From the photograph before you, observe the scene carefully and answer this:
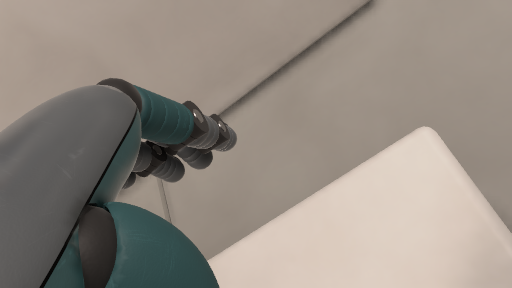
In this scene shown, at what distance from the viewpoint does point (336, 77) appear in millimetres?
1141

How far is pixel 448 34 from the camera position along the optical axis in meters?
1.011

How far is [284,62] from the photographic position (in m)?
1.234

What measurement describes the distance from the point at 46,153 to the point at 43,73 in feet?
3.398

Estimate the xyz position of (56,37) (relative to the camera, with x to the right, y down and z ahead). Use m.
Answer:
(-0.435, -0.232, 0.957)

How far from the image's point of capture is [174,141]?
6.78 inches

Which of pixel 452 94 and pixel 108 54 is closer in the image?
pixel 452 94

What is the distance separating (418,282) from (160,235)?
42.8cm

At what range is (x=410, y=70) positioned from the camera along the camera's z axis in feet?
3.381

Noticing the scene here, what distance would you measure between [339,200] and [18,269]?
1.625ft

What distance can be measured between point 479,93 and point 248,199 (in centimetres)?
59.7

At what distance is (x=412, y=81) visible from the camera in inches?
40.05

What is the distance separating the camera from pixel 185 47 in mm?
1086

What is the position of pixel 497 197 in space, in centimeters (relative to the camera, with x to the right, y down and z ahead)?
(45.7, 10.1, 83.1)

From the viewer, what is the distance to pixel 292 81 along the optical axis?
1.219 m

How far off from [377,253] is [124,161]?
43.5 cm

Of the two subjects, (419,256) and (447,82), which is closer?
(419,256)

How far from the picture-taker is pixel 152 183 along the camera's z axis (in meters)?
1.384

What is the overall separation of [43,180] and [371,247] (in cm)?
46.2

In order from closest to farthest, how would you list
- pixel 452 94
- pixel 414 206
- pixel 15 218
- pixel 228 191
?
pixel 15 218 → pixel 414 206 → pixel 452 94 → pixel 228 191

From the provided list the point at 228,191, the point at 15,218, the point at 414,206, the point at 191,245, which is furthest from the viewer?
the point at 228,191

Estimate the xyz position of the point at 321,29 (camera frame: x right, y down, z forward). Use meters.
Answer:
(0.176, -0.308, 1.182)

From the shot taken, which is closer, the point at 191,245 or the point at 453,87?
the point at 191,245
